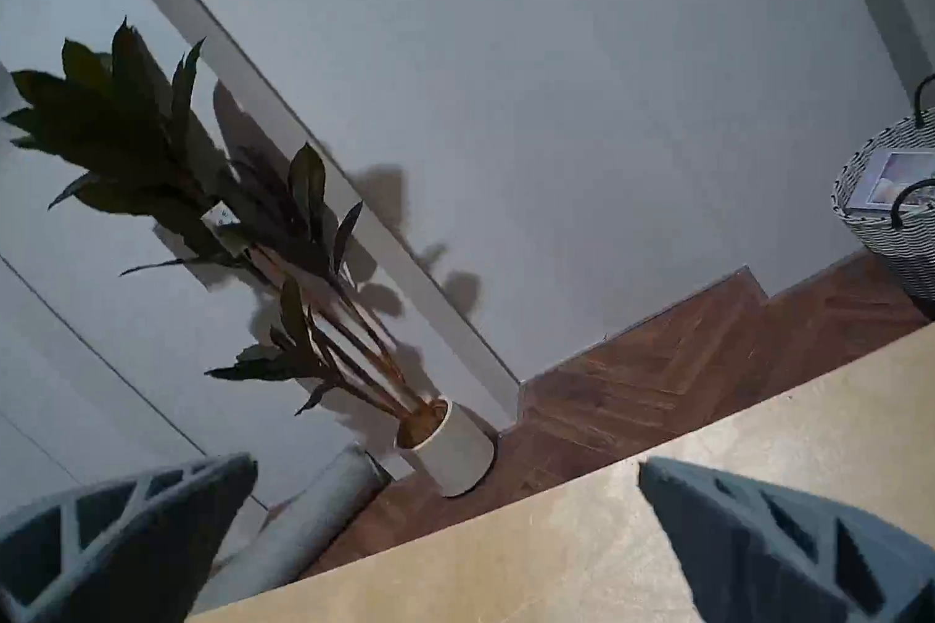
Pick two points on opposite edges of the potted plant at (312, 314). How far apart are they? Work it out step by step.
Physical size ≈ 146.7 cm
Endpoints: (62, 51), (474, 485)
Size in the image = sqrt((474 - 62)^2 + (485 - 51)^2) = 598 px
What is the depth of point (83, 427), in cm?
218.9
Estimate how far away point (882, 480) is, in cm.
22.3
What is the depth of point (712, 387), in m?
1.410
